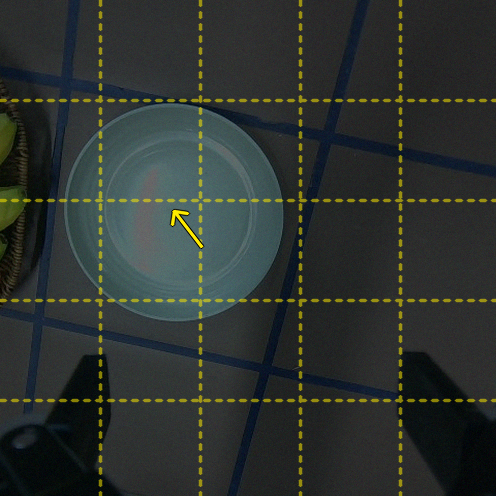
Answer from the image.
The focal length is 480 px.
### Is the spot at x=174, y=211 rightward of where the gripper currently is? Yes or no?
No.

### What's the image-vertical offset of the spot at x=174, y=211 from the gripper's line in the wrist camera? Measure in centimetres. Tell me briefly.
Move 1.1 centimetres up.

